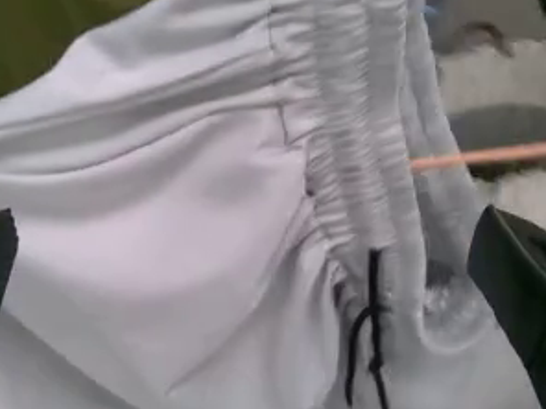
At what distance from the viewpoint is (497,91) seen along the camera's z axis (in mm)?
1247

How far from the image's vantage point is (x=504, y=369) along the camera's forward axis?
121.5 centimetres

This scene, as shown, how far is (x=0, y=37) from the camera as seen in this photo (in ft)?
2.119

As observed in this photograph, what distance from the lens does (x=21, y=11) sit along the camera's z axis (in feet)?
2.026

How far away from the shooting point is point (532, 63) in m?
1.192
